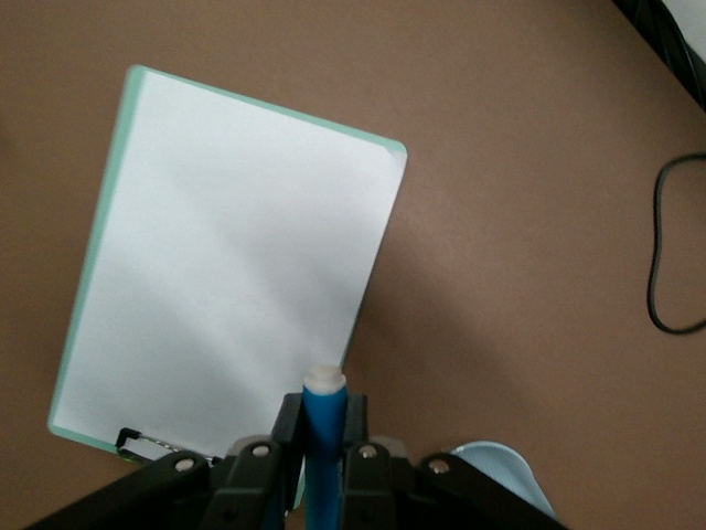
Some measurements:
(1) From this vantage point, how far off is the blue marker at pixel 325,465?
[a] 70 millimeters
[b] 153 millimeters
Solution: b
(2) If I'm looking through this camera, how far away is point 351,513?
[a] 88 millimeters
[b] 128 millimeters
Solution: a
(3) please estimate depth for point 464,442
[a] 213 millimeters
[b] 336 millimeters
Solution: b
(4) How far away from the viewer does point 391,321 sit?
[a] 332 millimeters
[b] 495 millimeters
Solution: a
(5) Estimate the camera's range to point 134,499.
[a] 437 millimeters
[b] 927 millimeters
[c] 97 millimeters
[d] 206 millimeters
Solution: c
